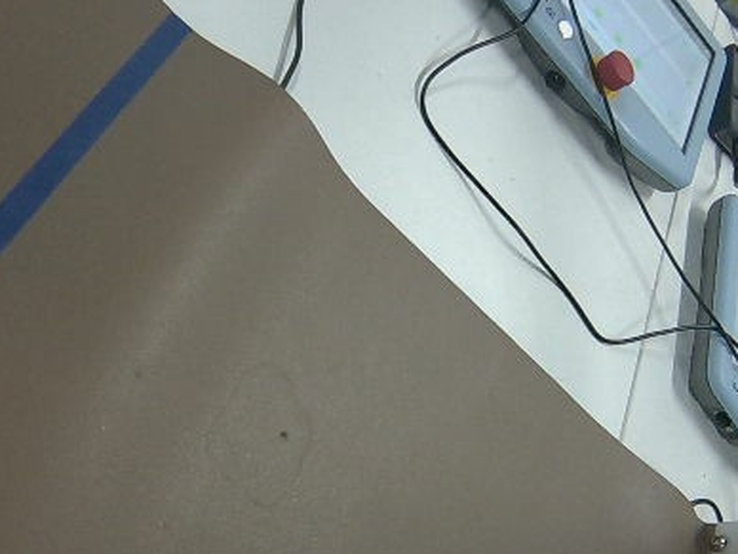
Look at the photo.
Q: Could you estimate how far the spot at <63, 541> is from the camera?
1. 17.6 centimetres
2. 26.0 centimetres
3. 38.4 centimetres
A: 2
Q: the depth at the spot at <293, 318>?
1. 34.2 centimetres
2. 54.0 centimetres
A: 1
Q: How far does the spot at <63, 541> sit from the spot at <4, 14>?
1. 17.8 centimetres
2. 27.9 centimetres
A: 1
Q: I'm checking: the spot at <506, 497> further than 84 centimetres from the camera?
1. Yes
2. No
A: 2
